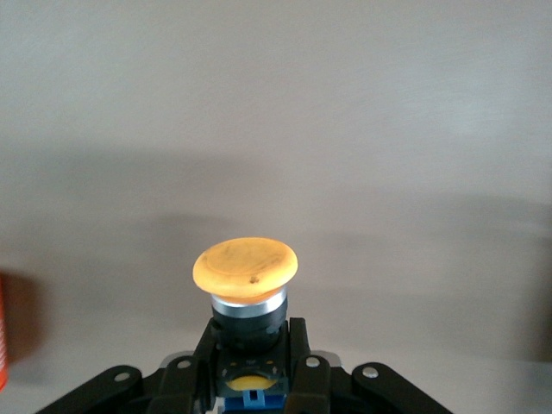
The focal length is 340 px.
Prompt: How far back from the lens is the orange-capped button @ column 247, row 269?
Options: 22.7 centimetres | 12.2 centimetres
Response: 12.2 centimetres

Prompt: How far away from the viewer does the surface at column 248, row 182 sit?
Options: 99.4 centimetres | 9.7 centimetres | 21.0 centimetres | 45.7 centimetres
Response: 21.0 centimetres

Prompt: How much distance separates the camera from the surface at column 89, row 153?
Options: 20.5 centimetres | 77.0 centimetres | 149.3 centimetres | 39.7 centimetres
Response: 20.5 centimetres

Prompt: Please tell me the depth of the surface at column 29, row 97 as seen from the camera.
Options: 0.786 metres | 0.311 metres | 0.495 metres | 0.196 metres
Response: 0.196 metres

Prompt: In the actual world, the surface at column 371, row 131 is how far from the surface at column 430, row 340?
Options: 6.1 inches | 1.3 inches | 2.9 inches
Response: 6.1 inches

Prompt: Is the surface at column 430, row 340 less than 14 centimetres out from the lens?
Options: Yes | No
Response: No

